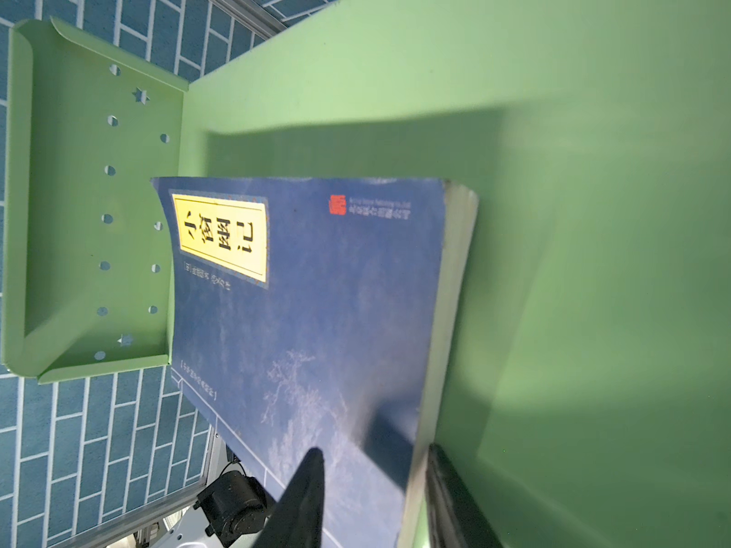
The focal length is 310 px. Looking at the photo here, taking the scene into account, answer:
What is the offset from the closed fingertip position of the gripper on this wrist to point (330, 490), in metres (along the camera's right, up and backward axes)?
(-0.012, -0.014, -0.009)

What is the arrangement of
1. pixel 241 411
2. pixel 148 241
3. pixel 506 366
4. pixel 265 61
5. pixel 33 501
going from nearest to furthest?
1. pixel 506 366
2. pixel 241 411
3. pixel 265 61
4. pixel 148 241
5. pixel 33 501

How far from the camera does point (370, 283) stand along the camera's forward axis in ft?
0.283

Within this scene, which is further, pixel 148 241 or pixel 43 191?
pixel 148 241

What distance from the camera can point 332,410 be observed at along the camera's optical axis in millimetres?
99

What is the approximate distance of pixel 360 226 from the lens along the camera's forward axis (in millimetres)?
89

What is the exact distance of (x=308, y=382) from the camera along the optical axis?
0.109 meters

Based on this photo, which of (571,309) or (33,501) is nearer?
(571,309)

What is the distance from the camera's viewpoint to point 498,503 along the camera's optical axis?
0.279ft

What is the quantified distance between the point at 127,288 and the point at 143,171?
0.080 metres

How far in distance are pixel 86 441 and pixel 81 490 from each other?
10.5 cm

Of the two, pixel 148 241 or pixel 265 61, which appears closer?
pixel 265 61

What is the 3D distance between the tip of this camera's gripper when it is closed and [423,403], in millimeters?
32

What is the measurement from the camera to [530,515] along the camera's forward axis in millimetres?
80

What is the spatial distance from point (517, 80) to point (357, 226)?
5.6cm

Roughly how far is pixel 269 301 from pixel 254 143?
95 mm

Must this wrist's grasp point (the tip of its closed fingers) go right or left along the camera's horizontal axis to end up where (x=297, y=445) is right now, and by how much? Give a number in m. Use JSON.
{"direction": "left", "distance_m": 0.026}

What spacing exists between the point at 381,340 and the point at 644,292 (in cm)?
6.0

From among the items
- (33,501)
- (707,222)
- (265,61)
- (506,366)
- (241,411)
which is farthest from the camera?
(33,501)

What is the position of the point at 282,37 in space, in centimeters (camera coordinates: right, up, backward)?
(-4.1, 11.0, -16.0)

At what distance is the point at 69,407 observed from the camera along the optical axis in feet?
1.832

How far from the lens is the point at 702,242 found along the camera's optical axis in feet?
0.199

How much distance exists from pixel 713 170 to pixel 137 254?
0.291 m

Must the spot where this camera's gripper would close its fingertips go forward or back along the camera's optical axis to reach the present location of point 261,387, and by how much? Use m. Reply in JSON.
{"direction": "forward", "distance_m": 0.041}

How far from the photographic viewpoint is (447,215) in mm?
71

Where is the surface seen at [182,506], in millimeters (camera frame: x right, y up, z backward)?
(-456, -542, -755)

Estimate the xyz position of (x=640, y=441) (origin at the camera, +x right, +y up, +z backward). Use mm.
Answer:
(61, -35, -67)
